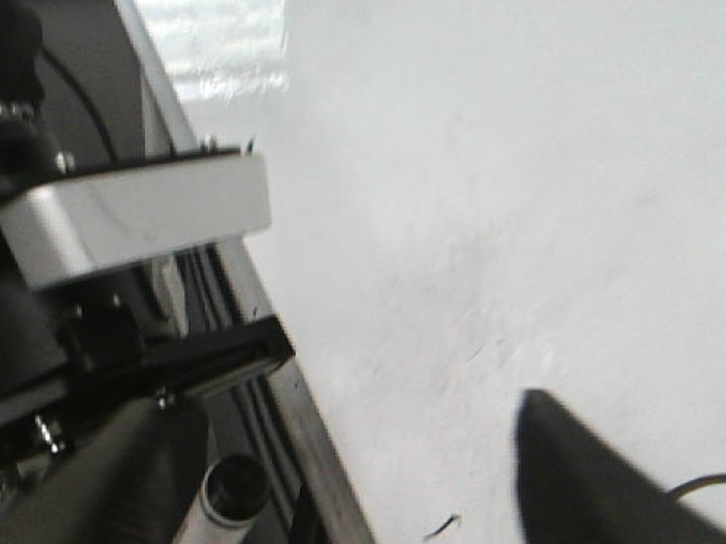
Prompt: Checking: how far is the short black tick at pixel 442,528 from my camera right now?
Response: 12.4 in.

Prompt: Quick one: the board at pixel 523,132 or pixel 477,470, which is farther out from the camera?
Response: The board at pixel 523,132.

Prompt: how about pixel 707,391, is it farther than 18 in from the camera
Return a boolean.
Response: False

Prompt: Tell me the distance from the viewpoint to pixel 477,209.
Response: 14.6 in.

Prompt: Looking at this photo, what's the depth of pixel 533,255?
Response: 13.4 in.

